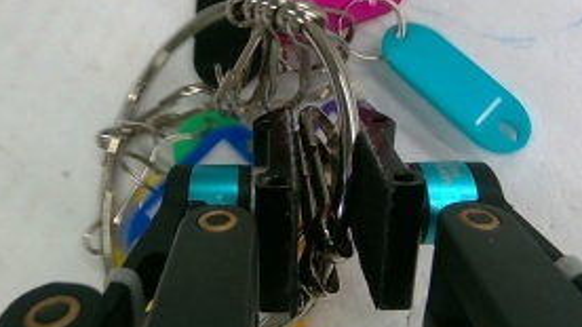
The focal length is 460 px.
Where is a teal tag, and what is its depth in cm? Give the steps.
Position in the image: (424, 60)
Opposite edges: (391, 30), (523, 144)
Size in pixels = √((523 − 391)² + (144 − 30)²) = 174 px
Real size ≈ 4.7 cm
Distance = focal length × real size ÷ size in pixels = 460 × 4.7 ÷ 174 = 12.4 cm
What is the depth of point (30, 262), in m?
0.139
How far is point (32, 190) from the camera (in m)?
0.144
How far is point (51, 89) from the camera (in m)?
0.150
